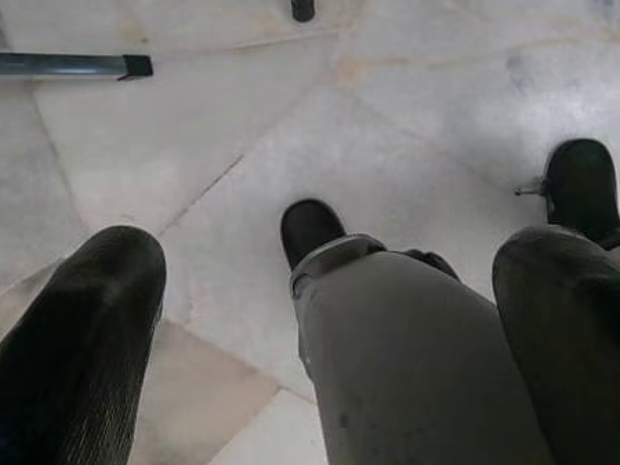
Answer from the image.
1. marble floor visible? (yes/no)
Yes
